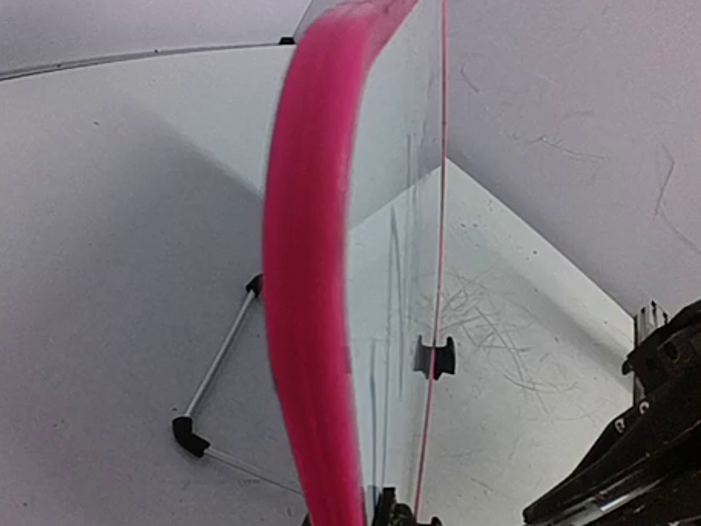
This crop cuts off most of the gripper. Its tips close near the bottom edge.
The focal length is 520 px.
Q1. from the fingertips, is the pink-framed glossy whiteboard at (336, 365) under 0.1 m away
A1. Yes

